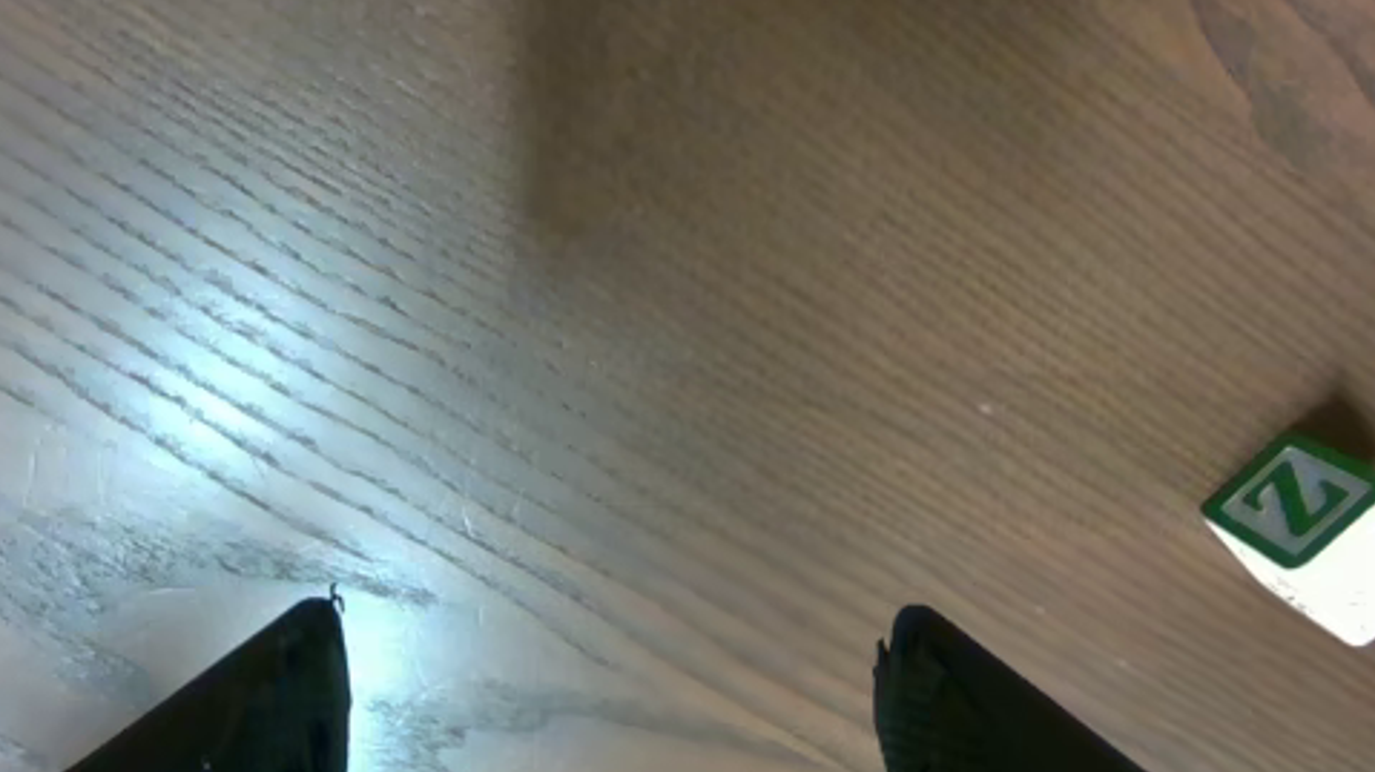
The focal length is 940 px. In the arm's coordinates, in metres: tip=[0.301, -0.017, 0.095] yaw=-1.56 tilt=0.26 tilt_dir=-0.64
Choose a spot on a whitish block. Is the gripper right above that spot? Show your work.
Whitish block: pixel (1319, 523)
Spot straight below the gripper: (531, 359)
Error right in the picture ~ 0.174 m
Error up in the picture ~ -0.037 m
Picture right, in the arm's axes = (cos(yaw), sin(yaw)) = (cos(-1.56), sin(-1.56)) = (0.011, -1.000)
Picture up, in the arm's axes = (-sin(yaw), cos(yaw)) = (1.000, 0.011)
Move = error right * picture right + error up * picture up = 0.174 * (0.011, -1.000) + (-0.037) * (1.000, 0.011) = (-0.035, -0.174) m
New position = tip + move = (0.301, -0.017) + (-0.035, -0.174) = (0.266, -0.191) m
Length of the move = sqrt((-0.035)**2 + (-0.174)**2) = 0.177 m
Lined up (within 0.02 m)? 0.177 >= 0.02, so no
